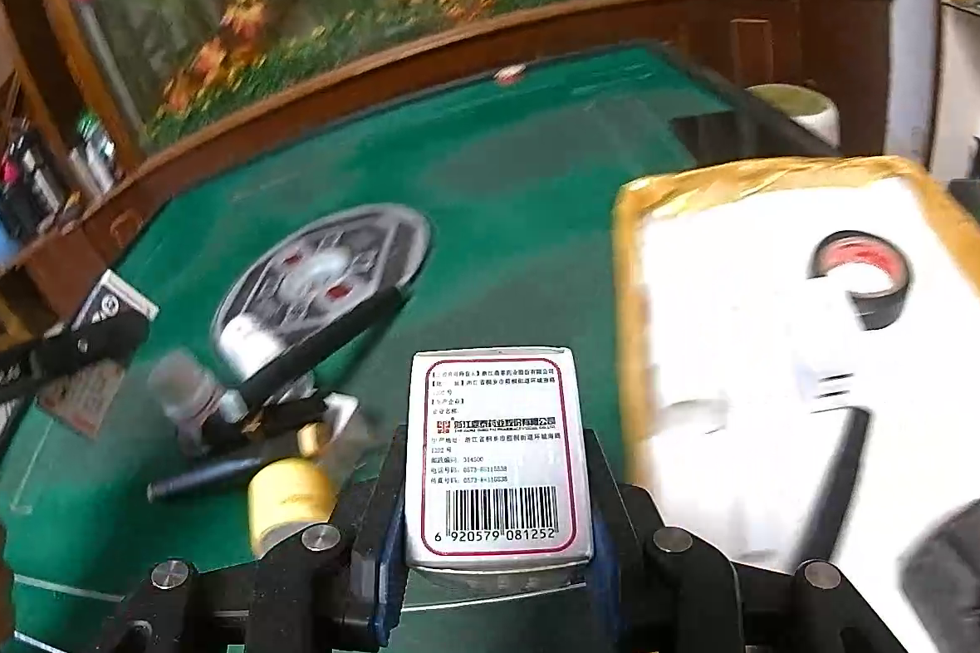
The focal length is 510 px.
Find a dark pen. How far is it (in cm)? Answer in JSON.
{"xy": [209, 478], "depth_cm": 22.1}
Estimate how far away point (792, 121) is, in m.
0.373
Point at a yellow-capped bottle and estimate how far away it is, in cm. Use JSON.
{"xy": [290, 498], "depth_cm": 18.4}
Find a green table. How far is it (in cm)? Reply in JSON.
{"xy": [500, 178], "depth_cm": 41.7}
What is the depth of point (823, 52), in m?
1.074
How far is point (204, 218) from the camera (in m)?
0.582
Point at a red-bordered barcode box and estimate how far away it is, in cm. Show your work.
Pixel: (497, 456)
Edges: (414, 464), (584, 455)
Apparent size = √((584 − 414)² + (464 − 455)²) = 170 px
True size ≈ 3.3 cm
Depth = focal length × true size ÷ apparent size = 510 × 3.3 ÷ 170 = 9.9 cm
